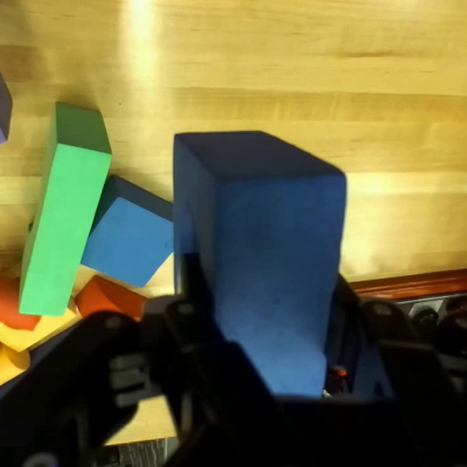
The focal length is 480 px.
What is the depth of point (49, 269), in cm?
35.7
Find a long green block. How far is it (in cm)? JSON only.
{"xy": [75, 174], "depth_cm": 31.6}
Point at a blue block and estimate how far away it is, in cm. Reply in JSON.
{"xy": [260, 193], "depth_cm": 12.6}
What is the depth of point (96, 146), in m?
0.315
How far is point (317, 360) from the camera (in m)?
0.144
